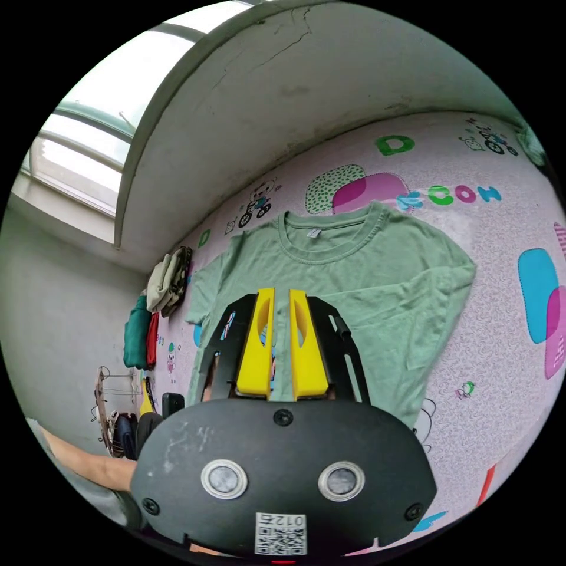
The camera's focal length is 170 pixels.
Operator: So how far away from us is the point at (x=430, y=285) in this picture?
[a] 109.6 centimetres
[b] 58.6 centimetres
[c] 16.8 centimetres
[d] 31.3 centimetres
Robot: c
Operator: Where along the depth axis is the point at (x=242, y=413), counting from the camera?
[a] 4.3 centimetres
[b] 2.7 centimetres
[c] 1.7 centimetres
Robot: a
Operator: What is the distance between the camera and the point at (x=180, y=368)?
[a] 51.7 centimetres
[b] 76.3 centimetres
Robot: a
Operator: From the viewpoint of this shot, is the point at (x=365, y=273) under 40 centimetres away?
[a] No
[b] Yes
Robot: b
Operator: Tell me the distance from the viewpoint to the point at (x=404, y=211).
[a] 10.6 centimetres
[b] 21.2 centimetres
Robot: b
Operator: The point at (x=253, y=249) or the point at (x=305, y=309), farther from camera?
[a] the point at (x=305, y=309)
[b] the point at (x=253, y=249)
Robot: b
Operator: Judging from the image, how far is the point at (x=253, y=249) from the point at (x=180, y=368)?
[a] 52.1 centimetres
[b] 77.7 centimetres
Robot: a
